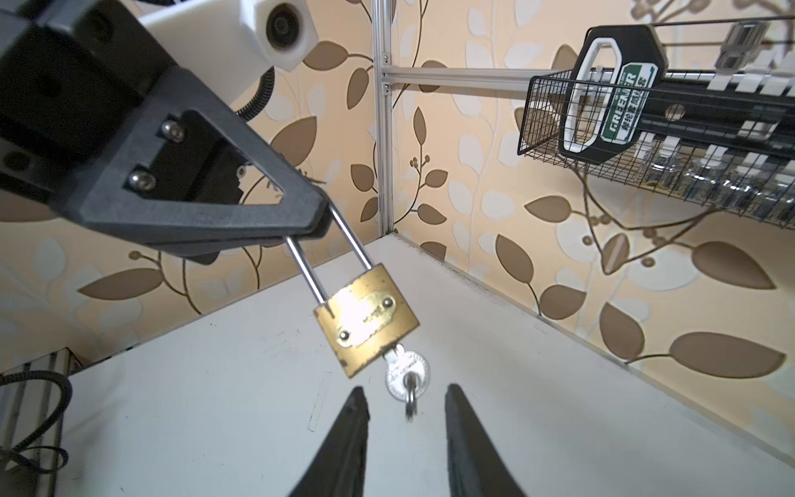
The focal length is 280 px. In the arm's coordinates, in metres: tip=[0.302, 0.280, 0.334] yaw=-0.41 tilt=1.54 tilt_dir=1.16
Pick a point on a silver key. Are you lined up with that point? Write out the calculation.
Silver key: pixel (407, 374)
Going straight down, the gripper lands at: (404, 400)
Offset right in the picture ≈ 0.001 m
Offset up in the picture ≈ 0.007 m
Picture right, in the arm's axes = (cos(yaw), sin(yaw)) = (cos(-0.41), sin(-0.41)) = (0.917, -0.399)
Picture up, in the arm's axes = (-sin(yaw), cos(yaw)) = (0.399, 0.917)
Move = offset right · picture right + offset up · picture up = 0.001 · (0.917, -0.399) + 0.007 · (0.399, 0.917) = (0.004, 0.006) m
New position = tip + move = (0.302, 0.280) + (0.004, 0.006) = (0.306, 0.286) m
Length of the move = √(0.004² + 0.006²) = 0.007 m
Lined up (within 0.02 m)? 0.007 < 0.02, so yes
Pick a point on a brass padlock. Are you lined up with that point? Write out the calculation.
Brass padlock: pixel (368, 320)
Going straight down, the gripper lands at: (404, 400)
Offset right in the picture ≈ -0.013 m
Offset up in the picture ≈ 0.014 m
Picture right, in the arm's axes = (cos(yaw), sin(yaw)) = (cos(-0.41), sin(-0.41)) = (0.917, -0.399)
Picture up, in the arm's axes = (-sin(yaw), cos(yaw)) = (0.399, 0.917)
Move = offset right · picture right + offset up · picture up = -0.013 · (0.917, -0.399) + 0.014 · (0.399, 0.917) = (-0.006, 0.018) m
New position = tip + move = (0.302, 0.280) + (-0.006, 0.018) = (0.296, 0.298) m
Length of the move = √((-0.006)² + 0.018²) = 0.019 m
Lined up (within 0.02 m)? 0.019 < 0.02, so yes
